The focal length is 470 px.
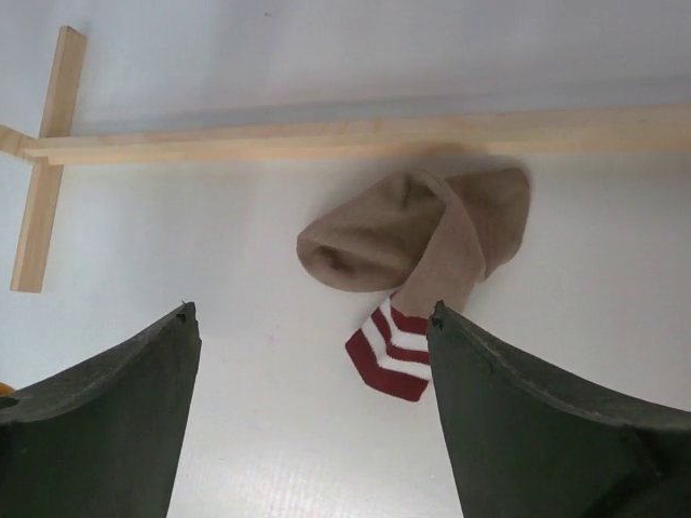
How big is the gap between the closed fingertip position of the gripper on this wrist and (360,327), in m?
0.182

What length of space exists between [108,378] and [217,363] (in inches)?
11.31

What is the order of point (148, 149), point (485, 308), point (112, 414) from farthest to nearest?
point (148, 149) > point (485, 308) > point (112, 414)

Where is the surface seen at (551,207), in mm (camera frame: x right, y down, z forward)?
(128, -32, 297)

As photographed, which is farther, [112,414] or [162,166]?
[162,166]

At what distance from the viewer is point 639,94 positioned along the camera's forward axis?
289mm

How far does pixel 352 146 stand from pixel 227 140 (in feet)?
0.332

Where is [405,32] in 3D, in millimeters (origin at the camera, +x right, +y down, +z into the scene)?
(43, -167, 344)

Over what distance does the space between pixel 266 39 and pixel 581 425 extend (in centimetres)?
39.3

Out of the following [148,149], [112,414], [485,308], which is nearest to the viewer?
[112,414]

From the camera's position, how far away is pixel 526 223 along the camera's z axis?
0.300 metres

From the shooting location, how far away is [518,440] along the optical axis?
8.4 cm

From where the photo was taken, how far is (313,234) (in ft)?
1.083

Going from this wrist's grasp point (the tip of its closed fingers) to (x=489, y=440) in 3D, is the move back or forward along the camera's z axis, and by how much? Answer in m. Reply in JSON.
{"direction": "back", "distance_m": 0.051}

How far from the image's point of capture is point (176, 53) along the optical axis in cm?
41.5

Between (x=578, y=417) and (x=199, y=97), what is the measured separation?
404 millimetres

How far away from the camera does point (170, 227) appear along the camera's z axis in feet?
1.281

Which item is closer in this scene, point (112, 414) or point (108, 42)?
point (112, 414)

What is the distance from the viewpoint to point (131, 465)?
0.090 m

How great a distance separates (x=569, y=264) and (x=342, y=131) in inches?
6.79

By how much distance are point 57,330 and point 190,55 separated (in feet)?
0.926

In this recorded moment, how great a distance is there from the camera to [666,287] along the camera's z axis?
27.3 centimetres

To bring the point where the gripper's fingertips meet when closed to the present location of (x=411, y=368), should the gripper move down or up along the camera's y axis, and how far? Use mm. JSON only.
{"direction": "down", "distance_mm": 50}

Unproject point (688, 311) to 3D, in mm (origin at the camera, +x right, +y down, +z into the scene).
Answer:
(190, 29, 268)

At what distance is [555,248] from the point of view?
294mm

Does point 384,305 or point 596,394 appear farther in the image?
point 384,305

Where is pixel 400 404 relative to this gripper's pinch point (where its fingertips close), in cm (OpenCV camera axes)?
(4.6, 8.0, 16.3)
